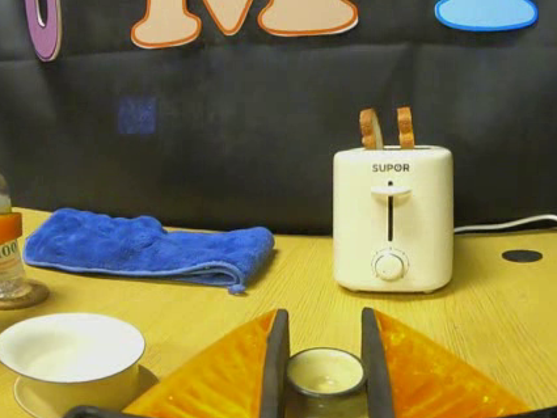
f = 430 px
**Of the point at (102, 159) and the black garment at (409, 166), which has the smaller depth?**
black garment not found

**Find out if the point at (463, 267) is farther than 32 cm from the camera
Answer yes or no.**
yes

